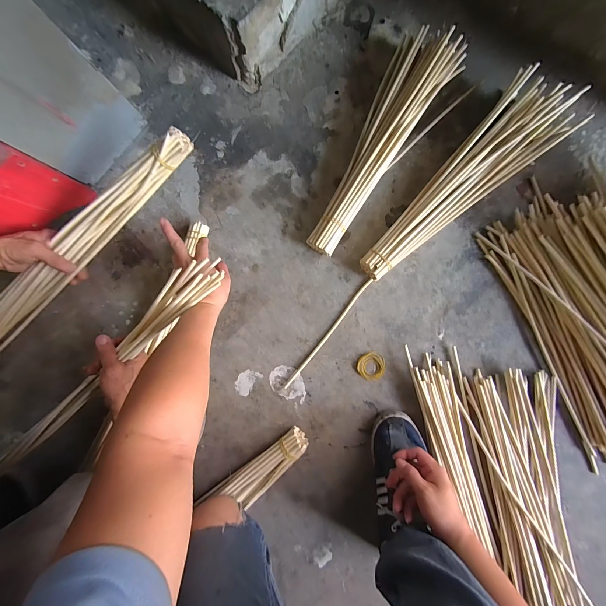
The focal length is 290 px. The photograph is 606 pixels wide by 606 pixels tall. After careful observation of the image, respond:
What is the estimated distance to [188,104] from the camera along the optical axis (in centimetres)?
61.9

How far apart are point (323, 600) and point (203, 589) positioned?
1.036 feet

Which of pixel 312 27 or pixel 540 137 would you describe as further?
pixel 312 27

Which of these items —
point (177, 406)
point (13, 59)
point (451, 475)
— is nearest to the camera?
point (177, 406)

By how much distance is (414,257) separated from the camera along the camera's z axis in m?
0.59

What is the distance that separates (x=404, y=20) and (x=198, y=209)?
570mm

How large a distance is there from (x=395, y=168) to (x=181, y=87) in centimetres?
48.6

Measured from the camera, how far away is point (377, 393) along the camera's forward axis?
595 mm

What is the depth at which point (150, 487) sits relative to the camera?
9.23 inches

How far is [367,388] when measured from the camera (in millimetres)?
597

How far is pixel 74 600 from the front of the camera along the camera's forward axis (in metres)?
0.17

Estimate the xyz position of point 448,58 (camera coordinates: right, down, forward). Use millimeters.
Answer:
(263, -442, 521)

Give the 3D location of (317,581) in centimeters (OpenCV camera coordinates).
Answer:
(3.0, 55.0, 59.7)

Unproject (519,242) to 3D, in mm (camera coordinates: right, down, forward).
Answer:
(406, -115, 548)

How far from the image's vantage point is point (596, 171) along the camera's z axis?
1.842ft

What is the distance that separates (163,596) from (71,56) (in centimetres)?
66.4

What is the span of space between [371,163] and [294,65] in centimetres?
28.5

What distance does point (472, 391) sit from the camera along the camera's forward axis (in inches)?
22.52

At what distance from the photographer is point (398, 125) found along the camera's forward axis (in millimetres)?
533

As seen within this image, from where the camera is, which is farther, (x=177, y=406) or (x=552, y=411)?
(x=552, y=411)

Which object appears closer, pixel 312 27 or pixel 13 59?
pixel 13 59

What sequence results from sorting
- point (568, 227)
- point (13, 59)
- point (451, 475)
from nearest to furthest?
point (13, 59) → point (568, 227) → point (451, 475)

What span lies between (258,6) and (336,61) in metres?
0.19
